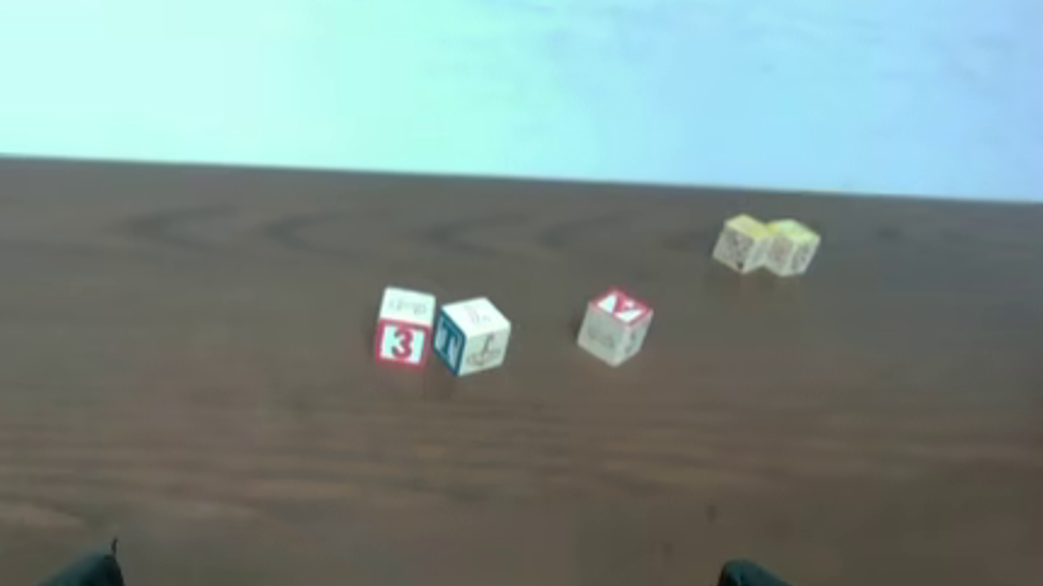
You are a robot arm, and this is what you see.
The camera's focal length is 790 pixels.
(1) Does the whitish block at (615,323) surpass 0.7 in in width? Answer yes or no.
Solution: Yes.
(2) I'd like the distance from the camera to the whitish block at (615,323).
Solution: 17.8 in.
